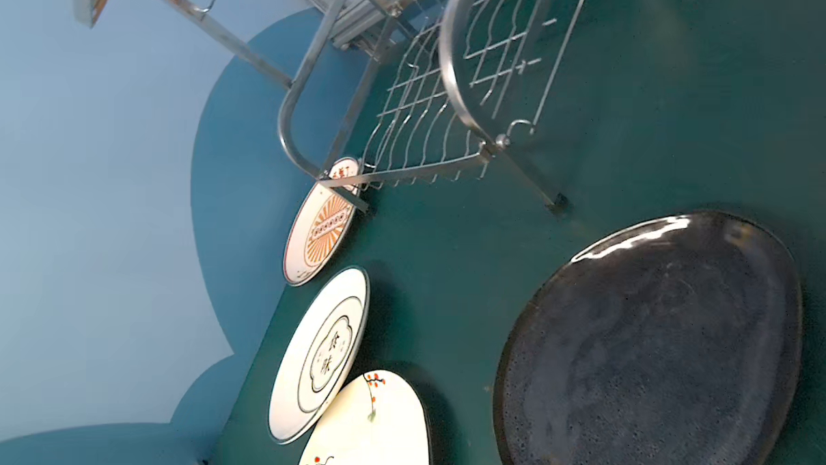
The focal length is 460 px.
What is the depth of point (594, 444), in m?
0.270
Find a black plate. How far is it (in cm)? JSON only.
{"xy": [651, 351], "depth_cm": 26.7}
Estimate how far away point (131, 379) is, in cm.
67.3
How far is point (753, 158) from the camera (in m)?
0.277
